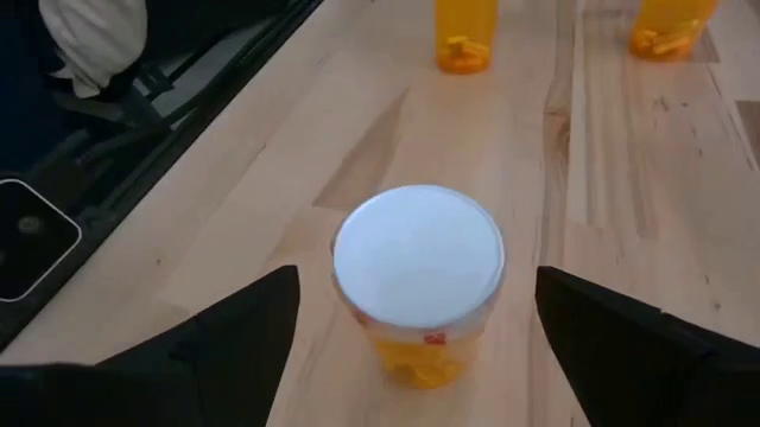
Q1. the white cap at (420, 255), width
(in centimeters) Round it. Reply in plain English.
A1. The white cap at (420, 255) measures 4 centimeters across.

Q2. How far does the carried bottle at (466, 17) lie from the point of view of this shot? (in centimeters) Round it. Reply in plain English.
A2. The carried bottle at (466, 17) sits 24 centimeters from the camera.

